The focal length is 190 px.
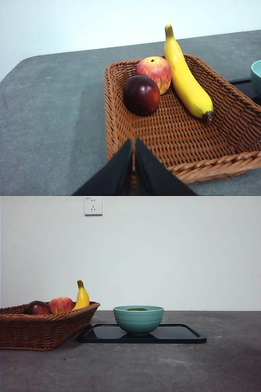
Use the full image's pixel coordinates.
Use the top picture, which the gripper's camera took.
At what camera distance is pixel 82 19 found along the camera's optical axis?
63.4cm

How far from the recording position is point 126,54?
62.0cm

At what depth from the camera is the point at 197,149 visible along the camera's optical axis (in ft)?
0.85

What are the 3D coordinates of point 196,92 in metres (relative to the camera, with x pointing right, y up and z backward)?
(0.106, 0.009, -0.302)

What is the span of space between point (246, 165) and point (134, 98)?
173 mm

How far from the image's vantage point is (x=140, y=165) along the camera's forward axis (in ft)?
0.30

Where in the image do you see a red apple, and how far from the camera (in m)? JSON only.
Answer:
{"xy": [154, 72], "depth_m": 0.338}

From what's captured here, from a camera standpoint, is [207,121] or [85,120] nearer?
[207,121]

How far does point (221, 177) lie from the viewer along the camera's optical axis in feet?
0.74

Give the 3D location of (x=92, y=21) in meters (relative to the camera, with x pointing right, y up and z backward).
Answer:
(-0.129, 0.257, -0.642)

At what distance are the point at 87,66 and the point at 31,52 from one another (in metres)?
0.25

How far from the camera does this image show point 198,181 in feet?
0.74

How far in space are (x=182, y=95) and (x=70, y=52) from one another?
502 millimetres

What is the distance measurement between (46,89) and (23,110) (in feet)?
0.27

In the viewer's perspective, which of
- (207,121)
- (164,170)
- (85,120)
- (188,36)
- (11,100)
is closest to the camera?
(164,170)

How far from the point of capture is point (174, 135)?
0.28m

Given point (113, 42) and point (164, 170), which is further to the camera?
point (113, 42)

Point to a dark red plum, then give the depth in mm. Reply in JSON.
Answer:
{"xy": [141, 94], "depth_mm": 297}

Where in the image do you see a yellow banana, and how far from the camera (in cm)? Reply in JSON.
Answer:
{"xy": [184, 79], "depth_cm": 33.3}

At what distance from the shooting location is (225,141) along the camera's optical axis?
0.864 feet
